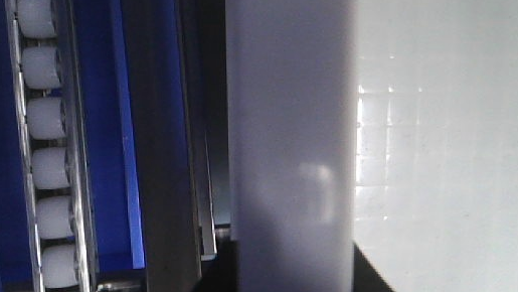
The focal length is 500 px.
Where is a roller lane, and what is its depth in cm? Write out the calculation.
Location: (47, 133)
Edge pixels: (19, 136), (84, 129)
Size in pixels = sqrt((84 - 19)^2 + (136 - 129)^2) = 65 px
Physical size: about 4.4 cm
Depth = focal length * physical size / size in pixels = 500 * 4.4 / 65 = 33.8 cm
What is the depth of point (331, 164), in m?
0.08
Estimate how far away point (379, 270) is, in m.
0.30
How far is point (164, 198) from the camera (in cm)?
33.6
